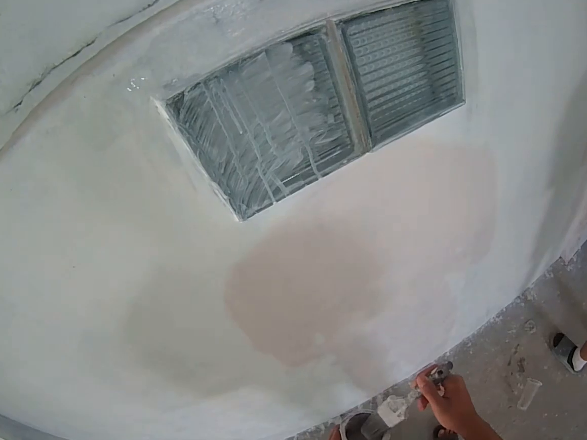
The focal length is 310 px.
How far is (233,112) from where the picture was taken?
0.305m

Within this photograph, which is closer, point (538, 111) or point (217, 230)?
point (217, 230)

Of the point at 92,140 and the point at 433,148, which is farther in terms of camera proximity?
the point at 433,148

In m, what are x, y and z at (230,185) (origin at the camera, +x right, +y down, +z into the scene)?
(-0.074, -0.040, 0.358)

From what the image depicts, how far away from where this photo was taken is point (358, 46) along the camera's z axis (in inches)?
12.31

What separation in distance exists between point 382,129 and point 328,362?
663mm

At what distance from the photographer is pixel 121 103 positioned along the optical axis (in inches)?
10.22

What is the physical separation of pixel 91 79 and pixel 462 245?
81.5cm

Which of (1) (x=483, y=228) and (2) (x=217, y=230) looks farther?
(1) (x=483, y=228)

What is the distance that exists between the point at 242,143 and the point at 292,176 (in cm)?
8.2

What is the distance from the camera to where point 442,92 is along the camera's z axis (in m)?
0.378

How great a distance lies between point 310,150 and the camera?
0.367 metres

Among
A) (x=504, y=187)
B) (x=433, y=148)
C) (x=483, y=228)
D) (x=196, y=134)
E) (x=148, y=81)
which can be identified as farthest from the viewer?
(x=483, y=228)

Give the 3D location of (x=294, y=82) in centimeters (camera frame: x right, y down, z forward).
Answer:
(-0.1, -14.6, 30.9)

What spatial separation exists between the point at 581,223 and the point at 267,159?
5.388ft

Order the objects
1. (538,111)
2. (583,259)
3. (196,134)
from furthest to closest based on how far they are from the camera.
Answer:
(583,259), (538,111), (196,134)

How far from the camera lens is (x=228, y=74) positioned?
0.278 metres

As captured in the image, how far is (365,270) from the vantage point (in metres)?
0.576

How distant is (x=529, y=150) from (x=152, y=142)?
0.756m

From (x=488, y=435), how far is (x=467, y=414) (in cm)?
6.2

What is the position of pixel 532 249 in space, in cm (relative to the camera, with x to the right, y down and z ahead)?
(99.3, 11.6, 101.5)

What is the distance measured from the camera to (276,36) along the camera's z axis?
0.883 ft

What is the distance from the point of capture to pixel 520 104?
467mm
